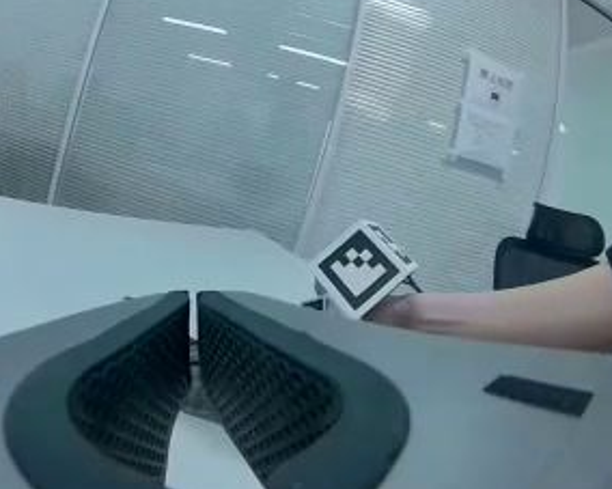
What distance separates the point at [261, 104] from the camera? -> 1.167 m
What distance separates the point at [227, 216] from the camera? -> 1.272 m
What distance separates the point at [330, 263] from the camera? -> 0.307 m
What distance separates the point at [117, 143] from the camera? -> 1.092 m
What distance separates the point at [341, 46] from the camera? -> 1.163 m
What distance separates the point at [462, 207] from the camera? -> 1.472 m
